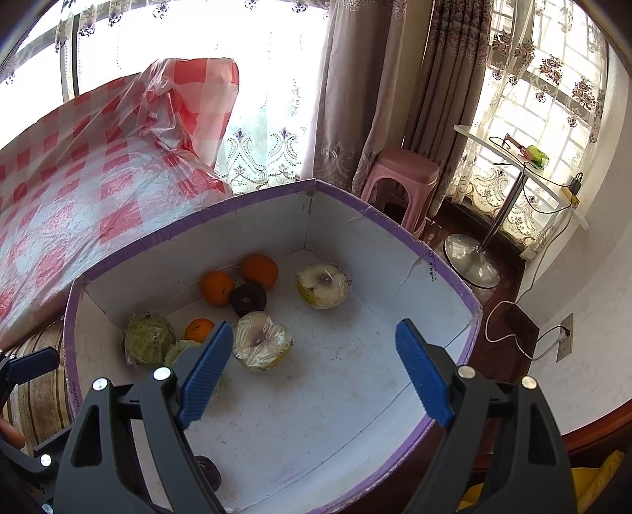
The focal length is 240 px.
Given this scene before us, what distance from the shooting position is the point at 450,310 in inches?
8.16

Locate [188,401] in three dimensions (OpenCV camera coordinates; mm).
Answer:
(-41, 46, 62)

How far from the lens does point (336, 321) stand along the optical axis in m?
0.284

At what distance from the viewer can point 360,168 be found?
40.24 inches

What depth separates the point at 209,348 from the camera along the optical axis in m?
0.089

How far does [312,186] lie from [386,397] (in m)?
0.255

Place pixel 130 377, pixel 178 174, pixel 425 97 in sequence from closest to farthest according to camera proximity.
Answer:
pixel 130 377 < pixel 178 174 < pixel 425 97

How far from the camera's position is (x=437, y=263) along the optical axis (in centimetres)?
21.5

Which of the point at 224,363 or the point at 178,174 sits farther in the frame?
the point at 178,174

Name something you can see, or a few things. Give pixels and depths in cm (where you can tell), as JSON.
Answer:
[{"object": "small white stand table", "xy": [514, 158]}, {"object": "red-checked plastic sheet", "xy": [79, 190]}, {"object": "pink stool", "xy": [403, 177], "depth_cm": 93.3}, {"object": "purple-rimmed white box", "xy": [388, 254], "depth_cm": 25.8}]

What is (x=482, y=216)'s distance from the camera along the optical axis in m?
1.377

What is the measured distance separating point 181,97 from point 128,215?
0.724ft

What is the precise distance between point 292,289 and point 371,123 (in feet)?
2.871

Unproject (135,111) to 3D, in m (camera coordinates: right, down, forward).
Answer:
(-0.414, -0.343, 0.368)

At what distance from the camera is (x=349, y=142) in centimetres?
95.4

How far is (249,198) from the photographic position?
25.1cm

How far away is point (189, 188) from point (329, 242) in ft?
0.621

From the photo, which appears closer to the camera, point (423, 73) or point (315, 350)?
point (315, 350)
